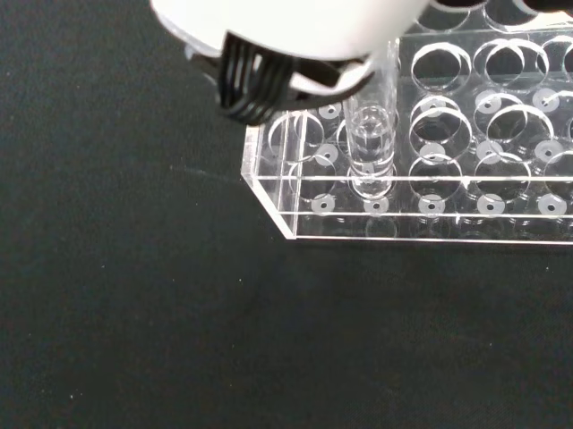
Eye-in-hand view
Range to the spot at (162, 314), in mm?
The spot at (162, 314) sits about 255 mm away.
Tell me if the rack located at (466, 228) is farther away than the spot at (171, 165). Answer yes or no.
No.
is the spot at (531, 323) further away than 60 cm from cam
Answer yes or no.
No.
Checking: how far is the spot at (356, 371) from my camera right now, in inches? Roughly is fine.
Depth: 9 in.
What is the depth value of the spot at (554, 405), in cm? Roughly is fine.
Estimated at 21 cm.
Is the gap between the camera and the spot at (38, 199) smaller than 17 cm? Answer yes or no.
No.
